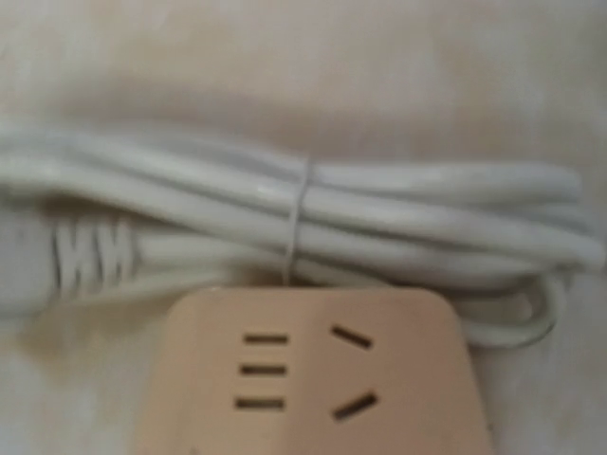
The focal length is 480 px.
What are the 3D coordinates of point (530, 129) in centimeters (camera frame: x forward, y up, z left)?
(14.3, 3.1, -7.3)

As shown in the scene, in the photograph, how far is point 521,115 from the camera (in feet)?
0.471

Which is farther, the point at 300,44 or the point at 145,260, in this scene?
the point at 300,44

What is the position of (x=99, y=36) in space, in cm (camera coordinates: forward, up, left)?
(15.0, 6.5, 6.7)

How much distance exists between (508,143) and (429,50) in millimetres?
39

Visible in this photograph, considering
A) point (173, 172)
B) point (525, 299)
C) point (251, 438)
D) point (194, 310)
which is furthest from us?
point (525, 299)

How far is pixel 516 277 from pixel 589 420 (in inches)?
2.13

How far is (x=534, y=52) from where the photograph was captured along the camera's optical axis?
0.487 ft

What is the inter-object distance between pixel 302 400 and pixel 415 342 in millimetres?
23

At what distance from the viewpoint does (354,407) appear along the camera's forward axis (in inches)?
2.87

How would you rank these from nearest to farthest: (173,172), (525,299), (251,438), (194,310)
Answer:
(251,438)
(194,310)
(173,172)
(525,299)

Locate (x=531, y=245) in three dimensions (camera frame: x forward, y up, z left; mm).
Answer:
(107, -4, -55)

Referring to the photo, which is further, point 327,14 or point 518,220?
point 327,14

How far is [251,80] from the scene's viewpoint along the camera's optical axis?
0.146 m

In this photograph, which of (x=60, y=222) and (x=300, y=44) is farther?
(x=300, y=44)

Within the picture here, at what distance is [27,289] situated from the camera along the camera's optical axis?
102mm

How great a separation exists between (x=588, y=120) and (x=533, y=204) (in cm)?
5.3

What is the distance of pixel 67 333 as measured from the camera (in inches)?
5.11

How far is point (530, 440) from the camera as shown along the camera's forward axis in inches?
4.86

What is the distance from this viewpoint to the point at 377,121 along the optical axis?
0.143 metres

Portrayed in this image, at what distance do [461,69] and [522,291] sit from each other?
0.072 m

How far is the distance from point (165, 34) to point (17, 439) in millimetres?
134

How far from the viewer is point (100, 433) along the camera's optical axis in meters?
0.124
